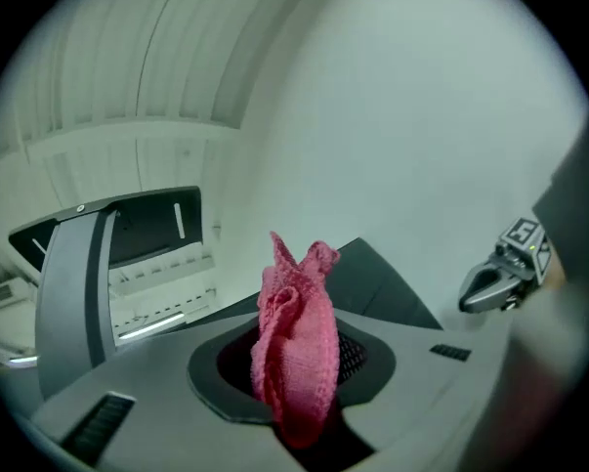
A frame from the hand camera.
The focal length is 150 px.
Tell me the distance from the viewpoint to the surface at 319,232. Give it in inches. Roughly is fine. Just the number. 24
How far away from the viewer does the surface at 277,111 sit? Give it in inches. Roughly is fine. Just the number. 25
Find out if the surface at 411,278 is farther than 40 inches from the camera
Reply YES or NO. NO
Say whether the surface at 298,257 sits closer to the lens than the surface at 333,184 does. Reply YES or NO. NO
The surface at 295,144 — depth? Give it in inches. Roughly is fine. Just the number. 24
Depth estimate for the surface at 187,178, please. Give it in inches. Roughly is fine. Just the number. 39
